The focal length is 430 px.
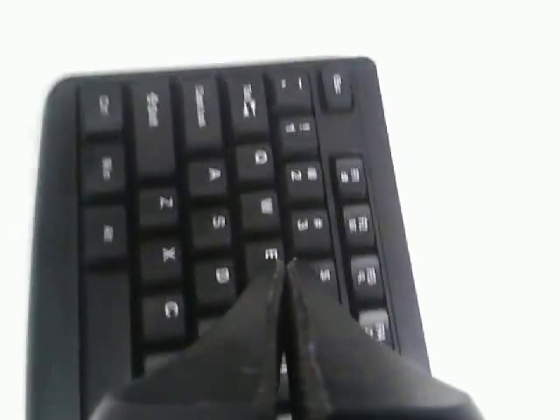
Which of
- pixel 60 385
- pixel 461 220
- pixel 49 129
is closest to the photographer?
pixel 60 385

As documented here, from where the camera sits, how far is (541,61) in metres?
0.22

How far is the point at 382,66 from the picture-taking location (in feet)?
0.68

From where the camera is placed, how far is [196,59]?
0.652 feet

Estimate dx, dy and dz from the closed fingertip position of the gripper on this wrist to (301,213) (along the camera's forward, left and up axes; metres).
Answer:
(0.048, -0.007, 0.025)

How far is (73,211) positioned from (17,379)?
0.07 m

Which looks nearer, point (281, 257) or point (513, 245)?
point (281, 257)

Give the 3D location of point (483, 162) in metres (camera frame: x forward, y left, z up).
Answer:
(0.201, -0.094, 0.014)

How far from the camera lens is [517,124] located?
0.679ft

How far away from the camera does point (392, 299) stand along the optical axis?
16.6 centimetres

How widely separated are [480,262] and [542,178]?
0.172ft

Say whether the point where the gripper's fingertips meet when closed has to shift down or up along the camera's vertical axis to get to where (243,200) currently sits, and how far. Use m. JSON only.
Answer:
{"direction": "up", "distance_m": 0.030}

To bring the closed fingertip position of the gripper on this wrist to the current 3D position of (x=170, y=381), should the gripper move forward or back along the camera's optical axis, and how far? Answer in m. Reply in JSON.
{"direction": "back", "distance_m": 0.062}

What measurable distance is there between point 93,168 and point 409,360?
140 mm

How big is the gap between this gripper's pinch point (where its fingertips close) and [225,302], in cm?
4.5

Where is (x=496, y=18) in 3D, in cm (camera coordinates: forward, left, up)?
(21.8, -10.9, 8.7)

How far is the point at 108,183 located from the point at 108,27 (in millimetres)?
80

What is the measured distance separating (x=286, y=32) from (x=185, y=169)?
0.09 metres

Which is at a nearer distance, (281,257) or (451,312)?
(281,257)

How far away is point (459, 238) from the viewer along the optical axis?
0.19m

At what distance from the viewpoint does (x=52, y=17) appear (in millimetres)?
197

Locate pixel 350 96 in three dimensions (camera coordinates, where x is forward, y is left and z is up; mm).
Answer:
(182, -30, 40)

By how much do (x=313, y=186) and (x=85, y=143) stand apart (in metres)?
0.09

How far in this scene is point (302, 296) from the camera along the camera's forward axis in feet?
0.30

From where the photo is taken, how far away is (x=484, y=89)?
20.9cm

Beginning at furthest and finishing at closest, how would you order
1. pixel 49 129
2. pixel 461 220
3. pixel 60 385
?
pixel 461 220 → pixel 49 129 → pixel 60 385
